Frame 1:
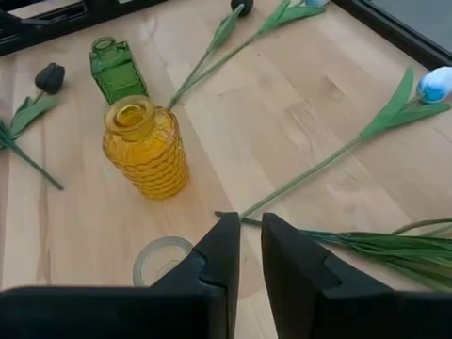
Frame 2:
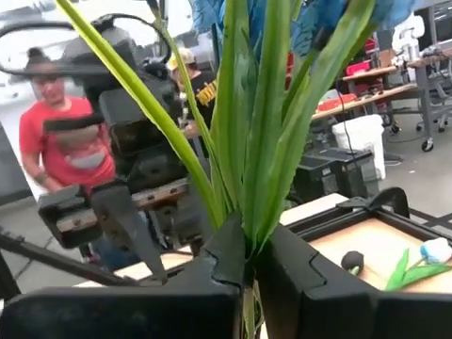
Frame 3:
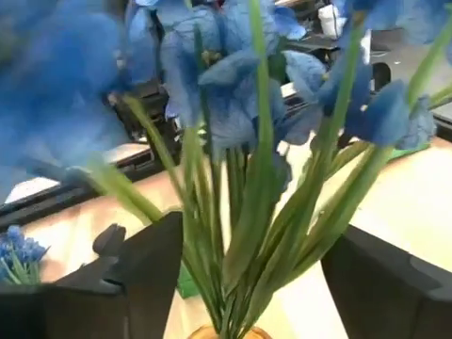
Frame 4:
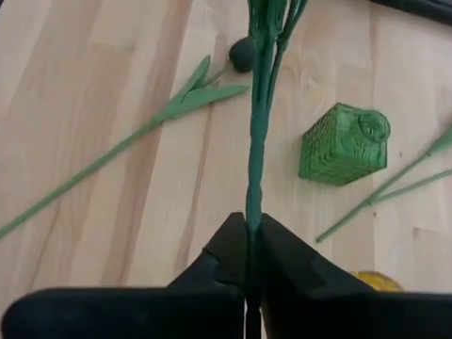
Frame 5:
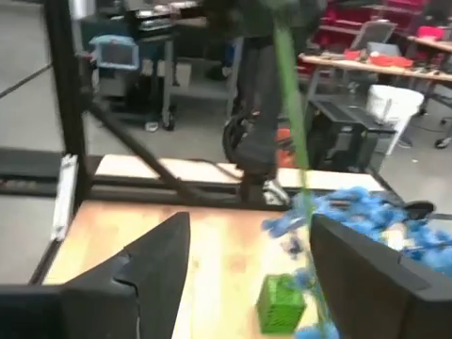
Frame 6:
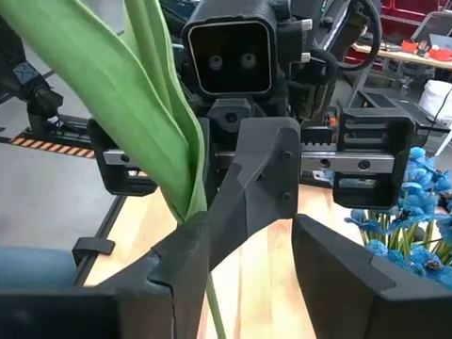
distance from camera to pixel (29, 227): 149.4 cm
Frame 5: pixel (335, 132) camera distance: 220.1 cm
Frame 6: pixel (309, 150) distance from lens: 16.6 cm
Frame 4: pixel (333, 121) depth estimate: 26.9 cm
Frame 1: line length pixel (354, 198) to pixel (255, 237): 10.4 cm
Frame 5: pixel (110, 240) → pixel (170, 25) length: 43.7 cm
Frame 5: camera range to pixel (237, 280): 51.3 cm
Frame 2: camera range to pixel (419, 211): 221.7 cm
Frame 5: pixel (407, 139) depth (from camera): 342.2 cm
